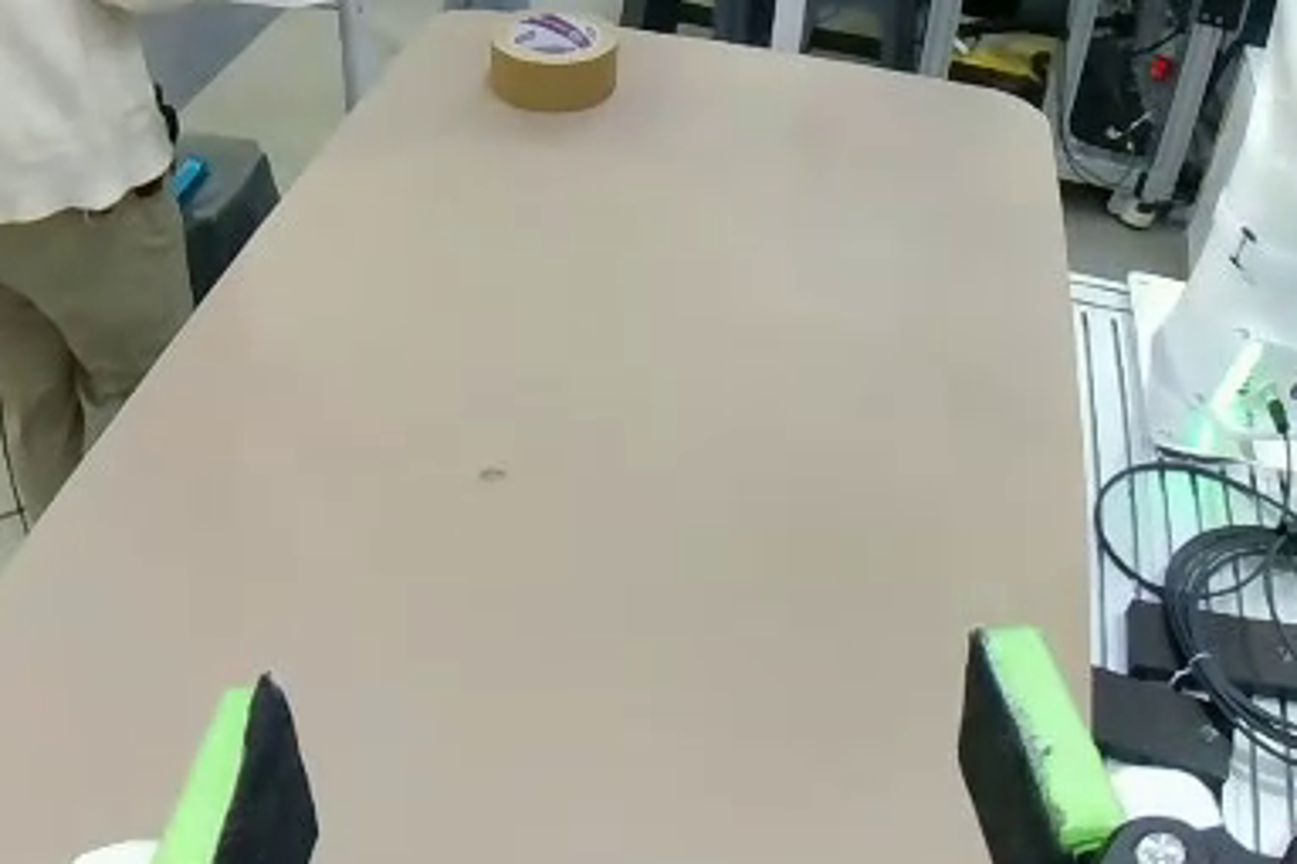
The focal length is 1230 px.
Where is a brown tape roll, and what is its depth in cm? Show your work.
Pixel: (550, 59)
Edges: (489, 64), (614, 64)
Apparent size = 614 − 489 = 125 px
True size ≈ 10.6 cm
Distance from the camera = focal length × true size / apparent size = 1230 × 10.6 / 125 = 104.3 cm
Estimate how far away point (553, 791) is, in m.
0.557
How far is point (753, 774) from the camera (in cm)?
56.1
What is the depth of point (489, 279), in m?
0.853
